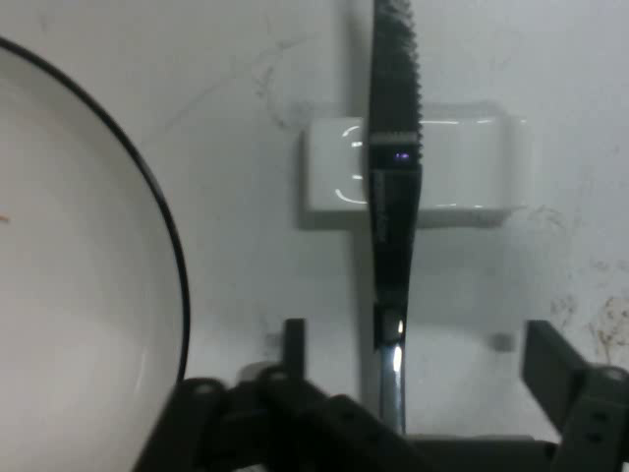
point (352, 42) depth value - 21.6 centimetres
point (182, 191) depth value - 21.8 centimetres
point (594, 210) depth value - 21.4 centimetres
point (251, 40) depth value - 21.6 centimetres
point (75, 207) depth value - 21.5 centimetres
